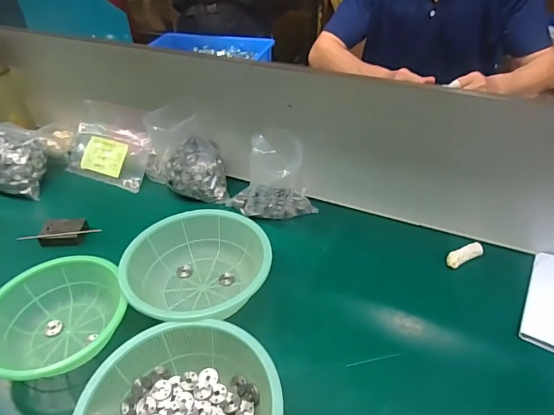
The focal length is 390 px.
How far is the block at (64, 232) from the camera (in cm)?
61.6
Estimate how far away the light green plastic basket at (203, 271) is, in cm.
51.6
